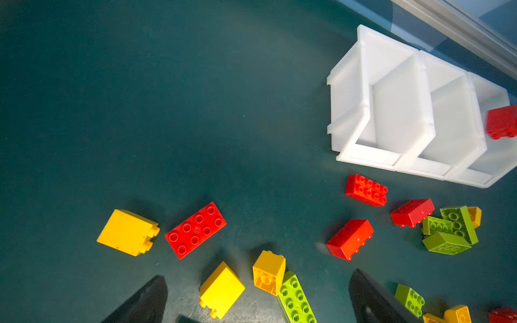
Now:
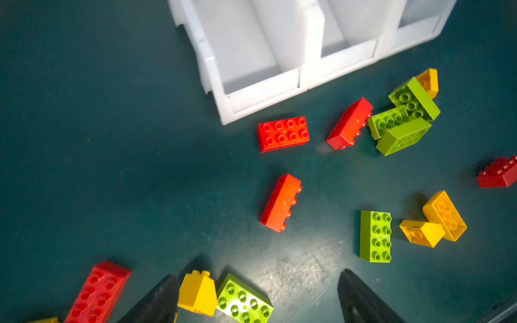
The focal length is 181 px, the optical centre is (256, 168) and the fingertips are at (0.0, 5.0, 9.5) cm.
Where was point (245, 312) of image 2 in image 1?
[296, 310]
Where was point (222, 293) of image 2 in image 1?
[286, 282]
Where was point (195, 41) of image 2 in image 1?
[354, 103]
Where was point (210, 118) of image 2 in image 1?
[322, 151]
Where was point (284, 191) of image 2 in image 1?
[360, 231]
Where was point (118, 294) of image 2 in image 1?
[216, 233]
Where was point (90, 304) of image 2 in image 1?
[197, 227]
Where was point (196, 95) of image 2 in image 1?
[309, 130]
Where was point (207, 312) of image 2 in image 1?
[276, 289]
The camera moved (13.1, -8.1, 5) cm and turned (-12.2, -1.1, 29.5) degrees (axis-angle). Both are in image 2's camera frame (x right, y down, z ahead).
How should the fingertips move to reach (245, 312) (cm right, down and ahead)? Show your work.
Same point in image 1: (296, 310)
Lens distortion: small
Without the rotation = (296, 310) rotated by (12.2, 1.1, -29.5) degrees = (344, 225)
Shift in x = 344 − 245 = 99 px
Pixels from centre = 344 − 256 = 88 px
Depth = (focal length × move right − pixels from centre × move ahead) / shift = (181 × 13.1 − 88 × 5) / 99 = (2371.1 − 440) / 99 = 1931.1 / 99 = 19.5 cm
Right of the camera ≈ -1.2 cm
Down from the camera ≈ 14.5 cm
From the fingertips = (right, down, depth) − fingertips = (-1.2, 14.5, 19.5) − (0.0, 5.0, 9.5) = (-1.2, 9.5, 10.0) cm
Is that point where the fingertips would close? no
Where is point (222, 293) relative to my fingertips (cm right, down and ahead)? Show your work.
Same point in image 1: (286, 282)
Lens distortion: small
Without the rotation = (286, 282) rotated by (12.2, 1.1, -29.5) degrees = (325, 209)
Shift in x = 325 − 222 = 103 px
Pixels from centre = 325 − 256 = 69 px
Depth = (focal length × move right − pixels from centre × move ahead) / shift = (181 × 13.1 − 69 × 5) / 103 = (2371.1 − 345) / 103 = 2026.1 / 103 = 19.7 cm
Right of the camera ≈ -3.7 cm
Down from the camera ≈ 12.8 cm
From the fingertips = (right, down, depth) − fingertips = (-3.7, 12.8, 19.7) − (0.0, 5.0, 9.5) = (-3.7, 7.8, 10.2) cm
Is that point where the fingertips would close? no
